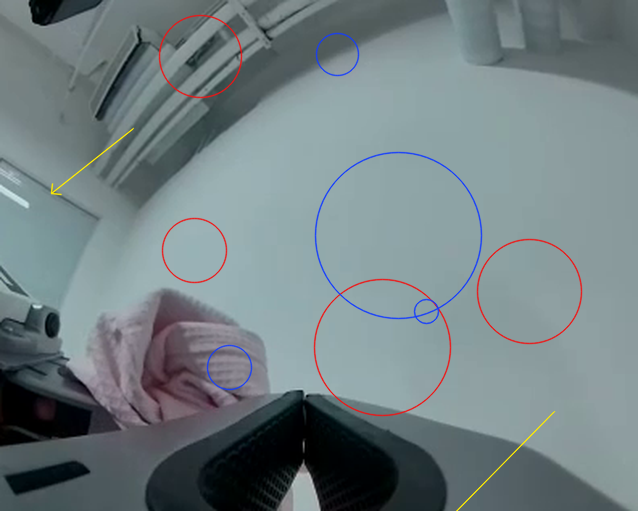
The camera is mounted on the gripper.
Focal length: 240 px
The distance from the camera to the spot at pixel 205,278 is 73 cm.
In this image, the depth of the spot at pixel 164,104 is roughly 137 cm.
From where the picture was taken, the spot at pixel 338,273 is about 47 cm away.
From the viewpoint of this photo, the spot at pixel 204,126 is 185 cm away.
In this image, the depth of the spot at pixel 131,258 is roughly 140 cm.
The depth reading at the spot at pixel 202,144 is 176 cm.
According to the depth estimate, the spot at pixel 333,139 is 73 cm from the camera.
